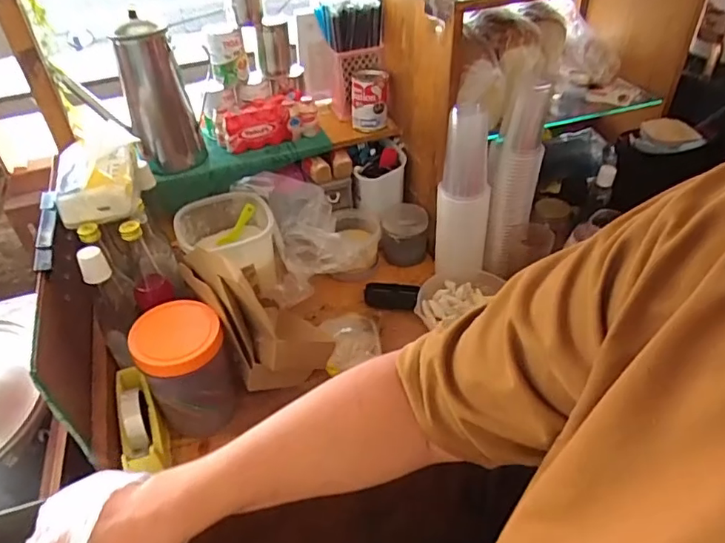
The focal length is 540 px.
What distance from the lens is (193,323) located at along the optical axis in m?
0.75

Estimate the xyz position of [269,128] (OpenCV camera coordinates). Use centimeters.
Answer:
(-17.9, -27.7, 103.8)

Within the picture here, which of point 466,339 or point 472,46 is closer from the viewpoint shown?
point 466,339

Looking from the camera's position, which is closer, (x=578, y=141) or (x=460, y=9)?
(x=460, y=9)

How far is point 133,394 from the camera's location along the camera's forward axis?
77.7 centimetres

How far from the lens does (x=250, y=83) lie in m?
1.07

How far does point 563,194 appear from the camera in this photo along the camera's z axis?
1.12 metres

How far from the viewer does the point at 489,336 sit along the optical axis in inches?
14.42

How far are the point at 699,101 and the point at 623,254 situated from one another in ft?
3.31

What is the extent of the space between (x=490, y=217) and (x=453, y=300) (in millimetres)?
166

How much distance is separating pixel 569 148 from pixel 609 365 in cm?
85.1

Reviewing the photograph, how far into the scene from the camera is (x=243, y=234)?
3.427 ft

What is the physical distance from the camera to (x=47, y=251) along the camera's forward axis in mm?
737

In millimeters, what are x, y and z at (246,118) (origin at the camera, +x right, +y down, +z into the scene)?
(-222, -291, 1021)

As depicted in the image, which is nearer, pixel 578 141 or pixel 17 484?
pixel 17 484

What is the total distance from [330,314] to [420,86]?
0.44 m

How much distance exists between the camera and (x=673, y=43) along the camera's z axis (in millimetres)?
1045

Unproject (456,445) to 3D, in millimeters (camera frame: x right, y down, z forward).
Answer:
(71, 132, 410)

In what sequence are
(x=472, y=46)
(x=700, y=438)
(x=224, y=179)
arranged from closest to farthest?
1. (x=700, y=438)
2. (x=472, y=46)
3. (x=224, y=179)

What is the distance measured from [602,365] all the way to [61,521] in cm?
39.8

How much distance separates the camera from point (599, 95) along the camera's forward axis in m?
1.05

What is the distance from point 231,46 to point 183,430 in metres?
0.70

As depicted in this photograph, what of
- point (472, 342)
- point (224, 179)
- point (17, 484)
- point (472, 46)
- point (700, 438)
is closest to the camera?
point (700, 438)
